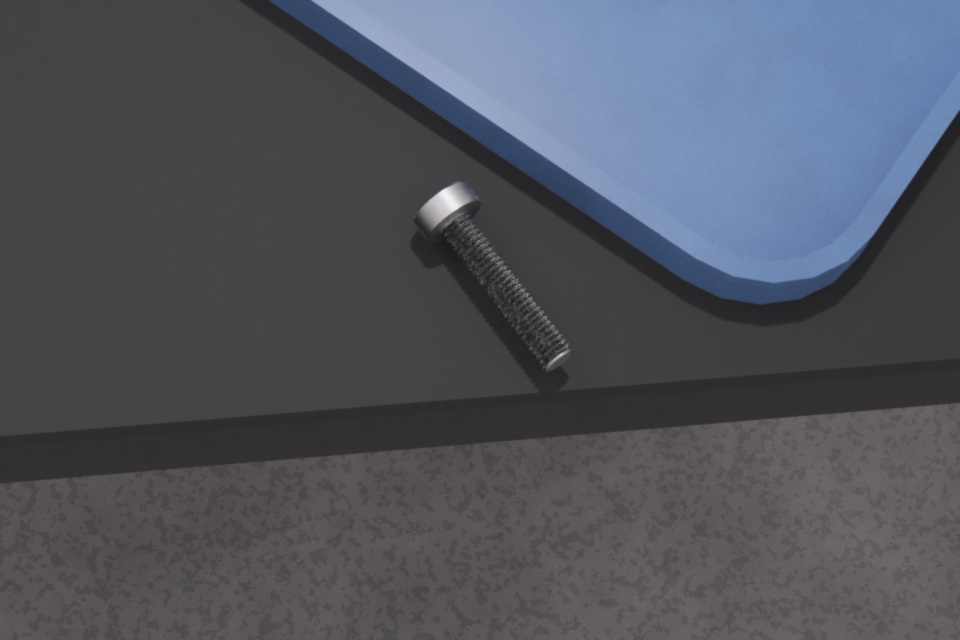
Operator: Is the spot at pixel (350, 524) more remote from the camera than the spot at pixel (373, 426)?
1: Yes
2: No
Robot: 1: Yes
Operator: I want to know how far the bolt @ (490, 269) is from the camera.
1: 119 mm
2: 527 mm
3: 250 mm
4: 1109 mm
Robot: 2: 527 mm
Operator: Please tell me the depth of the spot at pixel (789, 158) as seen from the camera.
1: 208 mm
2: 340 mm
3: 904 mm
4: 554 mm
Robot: 4: 554 mm
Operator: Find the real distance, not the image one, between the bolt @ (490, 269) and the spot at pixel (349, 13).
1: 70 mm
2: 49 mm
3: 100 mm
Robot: 1: 70 mm
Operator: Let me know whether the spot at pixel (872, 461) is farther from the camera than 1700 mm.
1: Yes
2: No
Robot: 2: No
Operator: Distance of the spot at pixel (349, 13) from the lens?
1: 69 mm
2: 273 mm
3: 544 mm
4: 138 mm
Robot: 3: 544 mm
